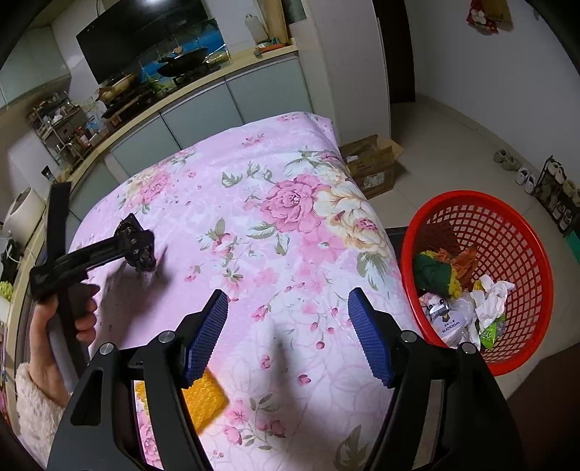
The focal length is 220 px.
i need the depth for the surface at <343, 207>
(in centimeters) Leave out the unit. 21.7
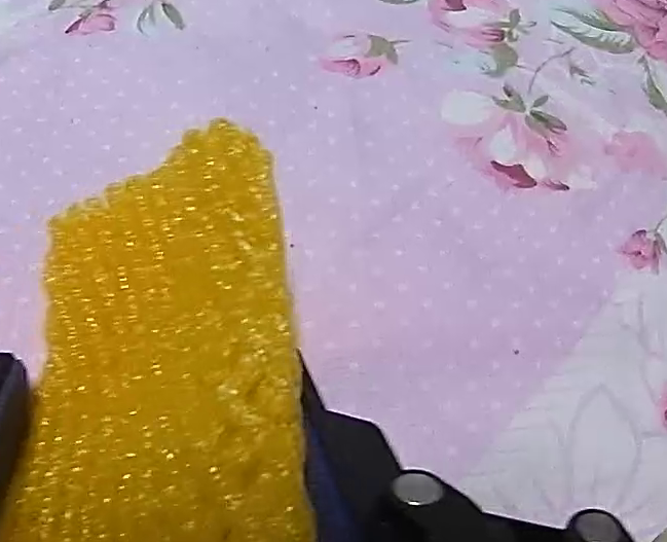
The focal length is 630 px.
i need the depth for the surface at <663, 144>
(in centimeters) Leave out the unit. 17.1
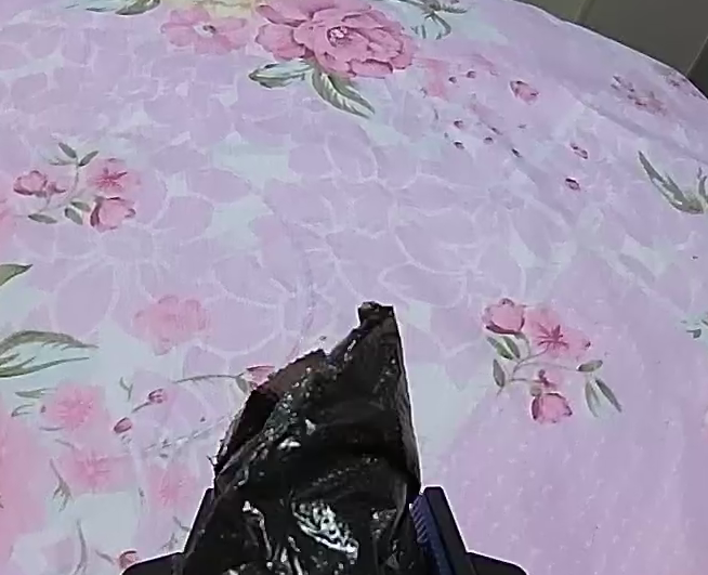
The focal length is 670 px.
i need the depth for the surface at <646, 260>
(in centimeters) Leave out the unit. 26.9
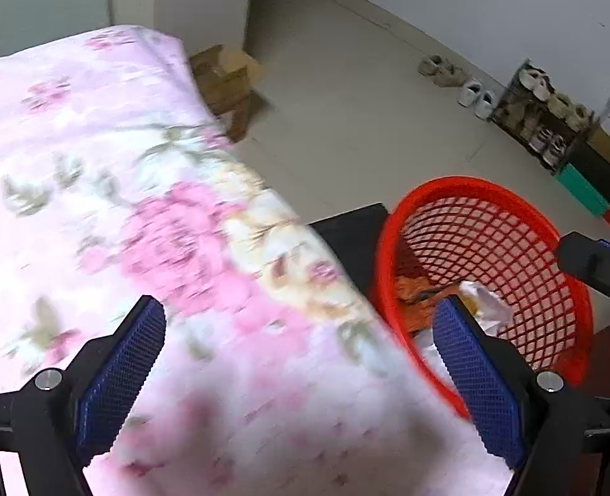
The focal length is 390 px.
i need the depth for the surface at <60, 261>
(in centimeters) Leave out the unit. 18.8
